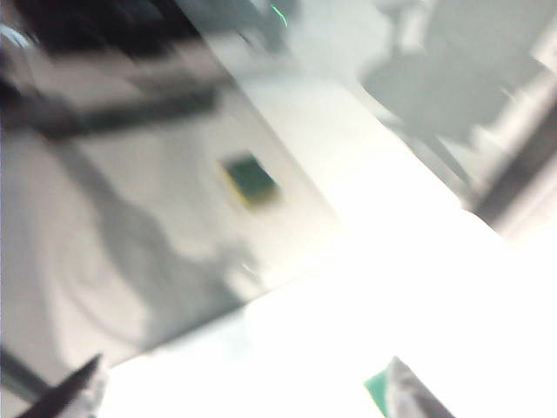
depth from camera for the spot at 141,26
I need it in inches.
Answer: ~33.9 inches.
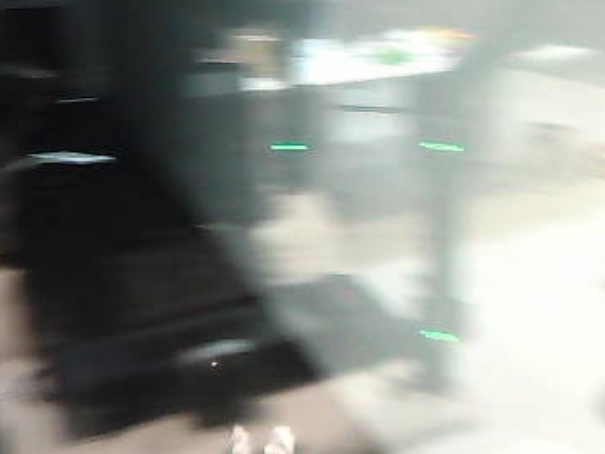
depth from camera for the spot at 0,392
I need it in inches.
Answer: ~45.8 inches.
